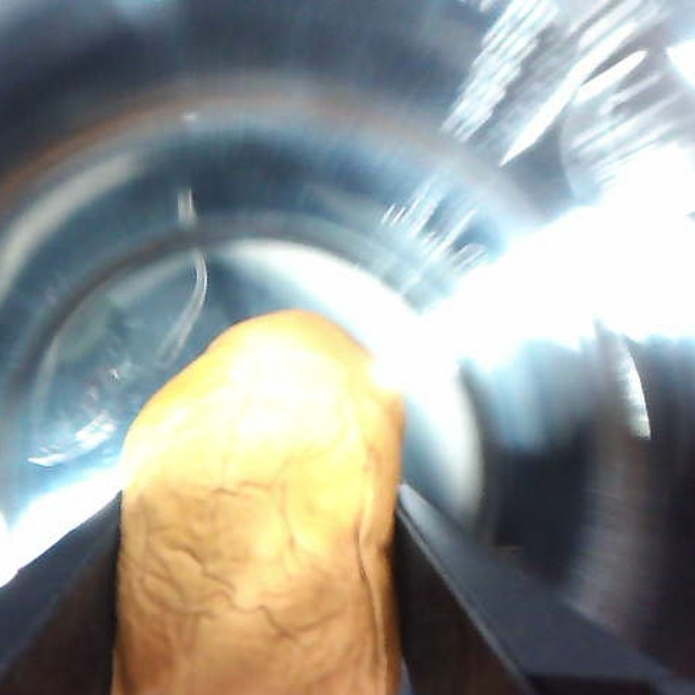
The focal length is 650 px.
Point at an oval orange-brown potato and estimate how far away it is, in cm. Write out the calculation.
Pixel: (262, 456)
Opposite edges: (124, 501), (394, 506)
Apparent size = sqrt((394 - 124)^2 + (506 - 501)^2) = 270 px
True size: about 4.3 cm
Distance from the camera = focal length * true size / apparent size = 650 * 4.3 / 270 = 10.4 cm
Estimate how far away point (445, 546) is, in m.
0.097
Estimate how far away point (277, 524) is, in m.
0.095
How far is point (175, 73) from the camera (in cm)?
14.7
